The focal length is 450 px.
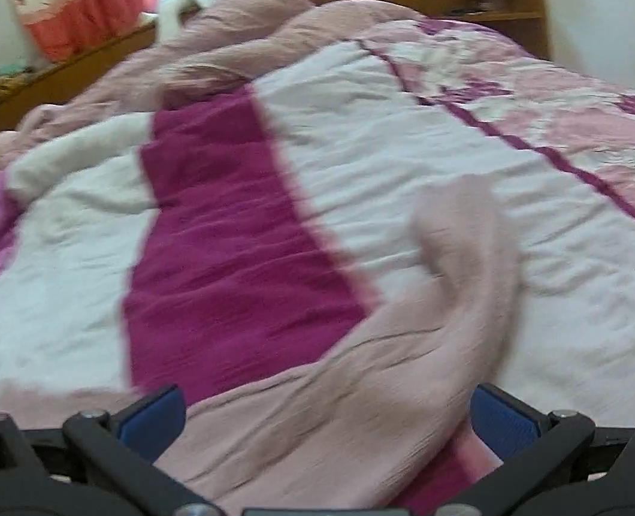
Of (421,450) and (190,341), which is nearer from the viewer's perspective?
(421,450)

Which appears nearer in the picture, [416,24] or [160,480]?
[160,480]

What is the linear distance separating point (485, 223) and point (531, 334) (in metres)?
0.098

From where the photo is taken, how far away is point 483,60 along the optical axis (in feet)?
2.052

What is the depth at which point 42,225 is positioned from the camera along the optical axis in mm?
571

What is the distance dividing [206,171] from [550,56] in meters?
1.762

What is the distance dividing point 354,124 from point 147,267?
0.284 m

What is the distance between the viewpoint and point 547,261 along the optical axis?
25.9cm

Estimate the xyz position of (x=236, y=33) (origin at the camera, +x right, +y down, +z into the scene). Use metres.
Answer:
(-0.188, -0.523, 0.932)

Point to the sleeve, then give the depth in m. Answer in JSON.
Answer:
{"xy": [466, 283], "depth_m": 0.247}

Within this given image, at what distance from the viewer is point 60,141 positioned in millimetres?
636

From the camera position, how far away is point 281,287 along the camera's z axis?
308 millimetres

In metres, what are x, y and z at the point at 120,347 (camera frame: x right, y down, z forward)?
(-0.154, 0.068, 0.318)

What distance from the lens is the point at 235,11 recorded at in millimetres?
936

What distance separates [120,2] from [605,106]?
7.826ft

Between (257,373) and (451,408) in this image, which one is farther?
(257,373)

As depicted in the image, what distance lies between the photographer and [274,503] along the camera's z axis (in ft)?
0.577

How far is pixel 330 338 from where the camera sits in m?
0.262
